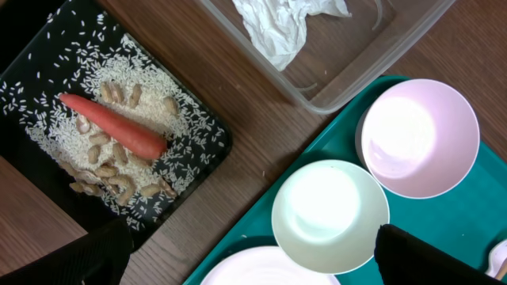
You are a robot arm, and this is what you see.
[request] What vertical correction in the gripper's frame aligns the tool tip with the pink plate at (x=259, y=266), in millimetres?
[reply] The TCP, moving up or down in the end effector's frame to center on the pink plate at (x=259, y=266), needs to go 194 millimetres down.
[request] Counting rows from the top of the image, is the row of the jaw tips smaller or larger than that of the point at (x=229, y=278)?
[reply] The row number is smaller for the jaw tips.
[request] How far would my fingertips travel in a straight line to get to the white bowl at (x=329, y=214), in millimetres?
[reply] approx 225 millimetres
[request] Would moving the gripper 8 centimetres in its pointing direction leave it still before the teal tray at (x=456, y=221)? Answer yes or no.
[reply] Yes
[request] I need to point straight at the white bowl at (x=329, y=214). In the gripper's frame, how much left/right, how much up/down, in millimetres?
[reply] It's 87 millimetres to the right and 133 millimetres down.
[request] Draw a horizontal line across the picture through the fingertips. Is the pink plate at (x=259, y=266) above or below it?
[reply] In the picture, the pink plate at (x=259, y=266) is below the fingertips.
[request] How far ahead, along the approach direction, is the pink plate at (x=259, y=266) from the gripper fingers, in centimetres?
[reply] Around 13.9 centimetres to go.
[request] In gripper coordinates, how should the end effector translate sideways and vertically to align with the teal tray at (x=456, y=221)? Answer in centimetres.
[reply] The in-plane displacement from the gripper axis to the teal tray at (x=456, y=221) amounts to 24.3 centimetres to the right and 14.7 centimetres down.
